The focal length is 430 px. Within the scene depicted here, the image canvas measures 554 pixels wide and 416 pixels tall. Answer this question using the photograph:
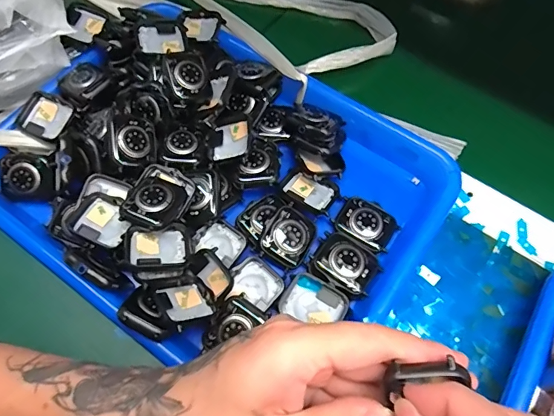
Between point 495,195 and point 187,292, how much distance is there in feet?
0.86

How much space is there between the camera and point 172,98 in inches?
13.33

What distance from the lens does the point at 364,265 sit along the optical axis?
31.0 centimetres

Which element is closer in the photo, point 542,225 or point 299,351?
point 299,351

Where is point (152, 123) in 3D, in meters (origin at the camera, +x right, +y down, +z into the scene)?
(-0.100, -0.068, 0.336)

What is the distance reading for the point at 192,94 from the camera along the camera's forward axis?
34.2 cm

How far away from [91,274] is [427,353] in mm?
211

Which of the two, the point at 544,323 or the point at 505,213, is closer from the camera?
the point at 544,323

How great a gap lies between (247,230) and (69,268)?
128mm

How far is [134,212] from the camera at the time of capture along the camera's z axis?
0.29 metres

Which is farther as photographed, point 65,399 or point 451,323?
point 451,323

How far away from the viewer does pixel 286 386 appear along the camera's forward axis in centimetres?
18.0

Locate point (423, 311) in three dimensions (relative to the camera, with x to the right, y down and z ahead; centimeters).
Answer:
(10.7, 7.6, 32.1)

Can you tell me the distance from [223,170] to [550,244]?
26.3 cm

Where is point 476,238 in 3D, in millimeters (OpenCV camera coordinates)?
(157, 24, 345)

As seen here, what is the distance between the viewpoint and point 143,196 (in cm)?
30.0

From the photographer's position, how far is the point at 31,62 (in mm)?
347

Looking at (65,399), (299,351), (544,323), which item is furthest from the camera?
(544,323)

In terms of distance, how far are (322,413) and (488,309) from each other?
0.619 feet

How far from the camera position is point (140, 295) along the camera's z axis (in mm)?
286

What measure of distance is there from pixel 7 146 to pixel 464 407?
358 mm

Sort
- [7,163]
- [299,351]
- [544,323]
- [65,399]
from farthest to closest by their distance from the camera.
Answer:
[7,163] → [544,323] → [65,399] → [299,351]

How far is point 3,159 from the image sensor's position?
1.065 ft
